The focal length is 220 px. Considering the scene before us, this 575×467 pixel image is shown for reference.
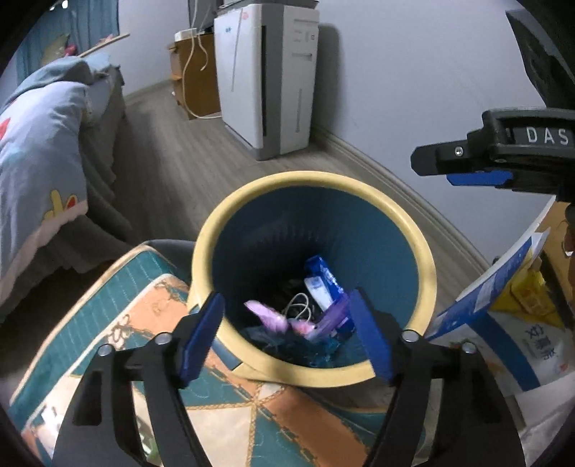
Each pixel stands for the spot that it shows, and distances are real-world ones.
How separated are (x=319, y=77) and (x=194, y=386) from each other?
0.91 meters

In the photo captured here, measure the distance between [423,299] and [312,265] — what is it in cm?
23.7

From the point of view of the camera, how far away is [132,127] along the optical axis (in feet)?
3.54

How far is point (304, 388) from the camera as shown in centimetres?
16.6

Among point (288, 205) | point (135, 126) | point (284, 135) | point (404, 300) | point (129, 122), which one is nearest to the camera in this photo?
point (404, 300)

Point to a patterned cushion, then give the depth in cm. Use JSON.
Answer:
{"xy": [143, 323], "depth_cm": 18.5}

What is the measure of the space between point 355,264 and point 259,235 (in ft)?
0.56

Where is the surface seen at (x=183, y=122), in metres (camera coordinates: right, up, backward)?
(-0.595, 0.657, -1.041)

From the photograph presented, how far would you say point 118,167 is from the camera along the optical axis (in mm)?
771

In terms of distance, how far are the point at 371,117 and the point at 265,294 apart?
1.981ft

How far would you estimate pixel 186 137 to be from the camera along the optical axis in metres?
0.91

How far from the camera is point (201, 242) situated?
21.6 centimetres

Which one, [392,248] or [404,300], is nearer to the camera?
[404,300]

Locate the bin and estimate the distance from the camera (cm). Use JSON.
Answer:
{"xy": [424, 266], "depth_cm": 21.2}

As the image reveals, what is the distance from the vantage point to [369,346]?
7.9 centimetres

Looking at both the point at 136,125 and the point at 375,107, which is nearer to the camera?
the point at 375,107

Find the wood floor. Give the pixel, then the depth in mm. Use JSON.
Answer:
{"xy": [172, 172], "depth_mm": 730}

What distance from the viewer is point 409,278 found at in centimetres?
23.5

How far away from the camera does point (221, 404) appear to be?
0.15m

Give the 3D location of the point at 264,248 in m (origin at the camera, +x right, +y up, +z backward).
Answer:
(-0.037, -0.017, -0.344)
